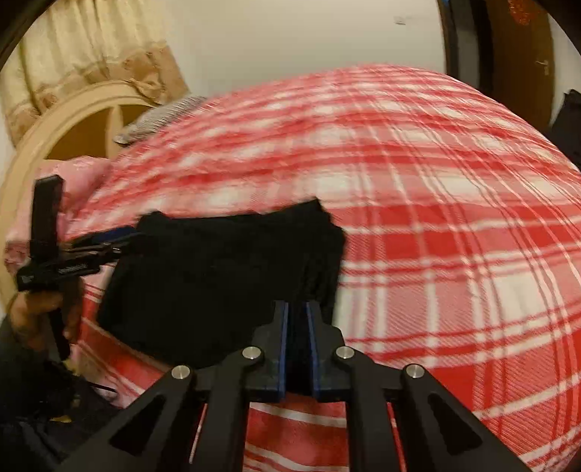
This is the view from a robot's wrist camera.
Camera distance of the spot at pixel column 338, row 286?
17.9 cm
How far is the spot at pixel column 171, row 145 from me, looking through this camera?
66.3 cm
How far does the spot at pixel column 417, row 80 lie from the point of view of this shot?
66.7 cm
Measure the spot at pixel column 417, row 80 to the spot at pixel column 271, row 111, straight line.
62.1 cm
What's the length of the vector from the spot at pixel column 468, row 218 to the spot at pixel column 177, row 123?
121.4 cm
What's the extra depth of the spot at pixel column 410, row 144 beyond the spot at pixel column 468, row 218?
14.0 cm
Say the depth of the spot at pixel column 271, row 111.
62.0 cm
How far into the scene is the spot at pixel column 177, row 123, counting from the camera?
96.2 cm
